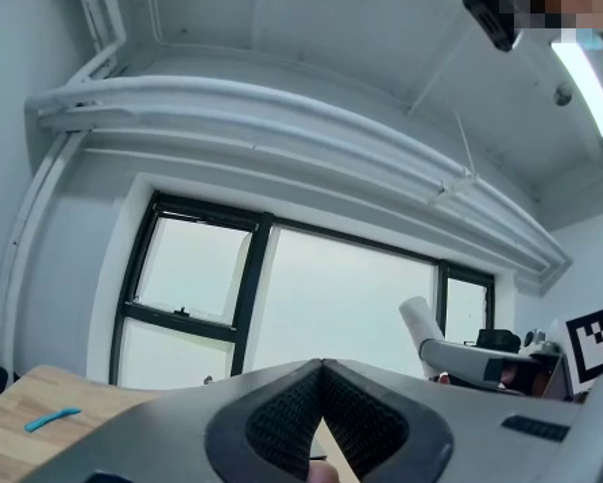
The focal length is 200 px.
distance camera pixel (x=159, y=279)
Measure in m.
1.30 m
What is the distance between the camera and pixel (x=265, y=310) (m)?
1.37 m
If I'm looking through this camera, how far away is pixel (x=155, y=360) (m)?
1.11 m
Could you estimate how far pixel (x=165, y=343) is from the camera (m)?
1.16 m
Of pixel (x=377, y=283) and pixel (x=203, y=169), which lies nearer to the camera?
pixel (x=203, y=169)
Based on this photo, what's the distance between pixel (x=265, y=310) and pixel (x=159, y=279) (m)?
0.80 m
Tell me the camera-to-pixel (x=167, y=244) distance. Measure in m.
1.38 m
